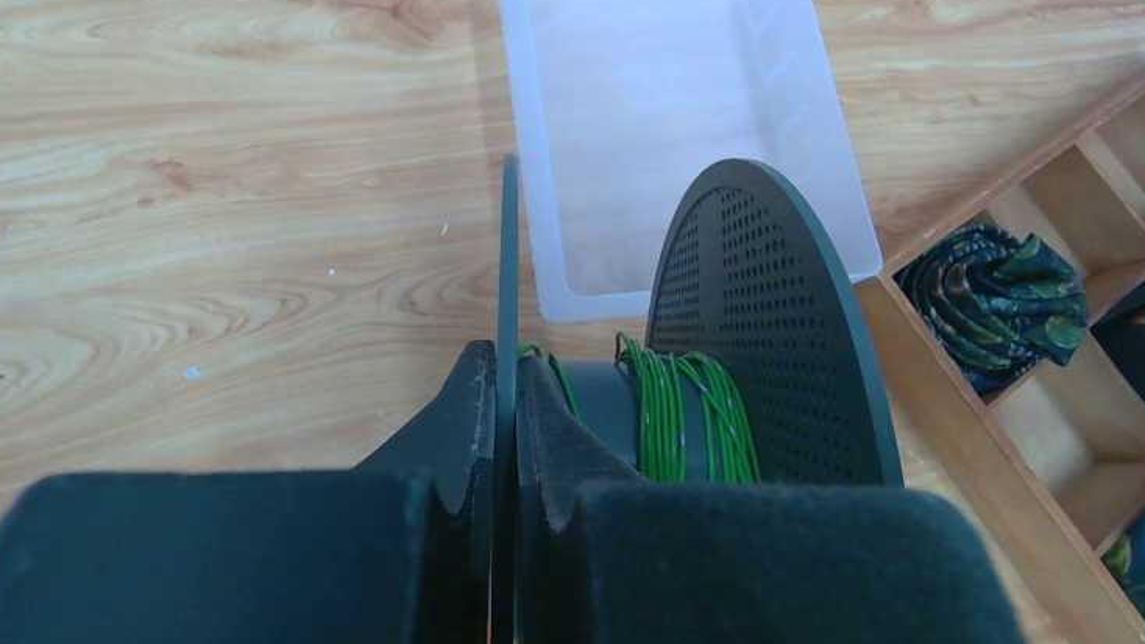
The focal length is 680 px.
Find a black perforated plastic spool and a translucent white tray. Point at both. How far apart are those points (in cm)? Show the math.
Black perforated plastic spool: pixel (754, 300), depth ~ 16.4 cm
Translucent white tray: pixel (671, 77), depth ~ 42.1 cm
Offset in the image plane ~ 13.9 cm
Depth offset = 42.1 - 16.4 = 25.7 cm
Total distance = sqrt(offset in the image plane**2 + depth offset**2) = sqrt(13.9**2 + 25.7**2) = 29.2 cm
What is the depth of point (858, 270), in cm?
35.4
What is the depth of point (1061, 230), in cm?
42.9
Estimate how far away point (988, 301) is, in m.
0.35
